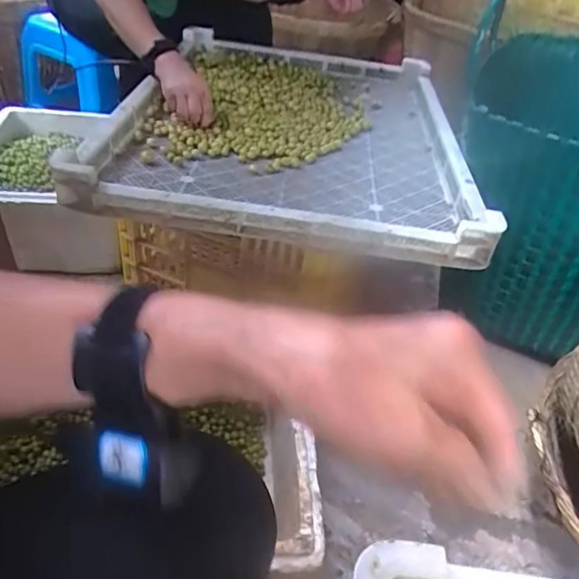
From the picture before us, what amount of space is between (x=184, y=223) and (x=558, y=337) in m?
0.725

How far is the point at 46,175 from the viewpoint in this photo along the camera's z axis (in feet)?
3.633

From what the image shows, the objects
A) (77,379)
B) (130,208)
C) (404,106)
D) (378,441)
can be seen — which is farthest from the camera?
(404,106)

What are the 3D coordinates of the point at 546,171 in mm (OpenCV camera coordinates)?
(386, -177, 790)

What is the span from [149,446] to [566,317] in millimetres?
909

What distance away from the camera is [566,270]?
88.3 cm

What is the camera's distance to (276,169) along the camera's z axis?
88.8 centimetres

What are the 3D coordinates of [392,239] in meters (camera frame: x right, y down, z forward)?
(0.137, -0.066, 0.700)

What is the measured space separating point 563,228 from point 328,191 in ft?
1.221

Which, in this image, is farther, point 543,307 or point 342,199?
point 543,307

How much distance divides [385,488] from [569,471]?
0.278m

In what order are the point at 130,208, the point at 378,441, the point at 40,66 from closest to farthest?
the point at 378,441
the point at 130,208
the point at 40,66

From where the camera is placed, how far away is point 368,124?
109.6cm

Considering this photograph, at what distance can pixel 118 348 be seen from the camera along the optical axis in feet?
0.770

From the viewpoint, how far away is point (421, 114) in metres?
1.170

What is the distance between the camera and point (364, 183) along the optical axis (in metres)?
0.889

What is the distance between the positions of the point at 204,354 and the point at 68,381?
0.239ft

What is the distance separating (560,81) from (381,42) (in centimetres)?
56.3

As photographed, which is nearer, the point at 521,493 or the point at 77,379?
the point at 77,379

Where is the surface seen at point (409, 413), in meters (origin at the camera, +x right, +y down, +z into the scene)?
(0.049, 0.051, 0.215)

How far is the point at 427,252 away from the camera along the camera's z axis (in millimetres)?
714

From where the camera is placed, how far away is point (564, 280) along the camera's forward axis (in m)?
0.902

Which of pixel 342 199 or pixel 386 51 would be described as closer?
pixel 342 199
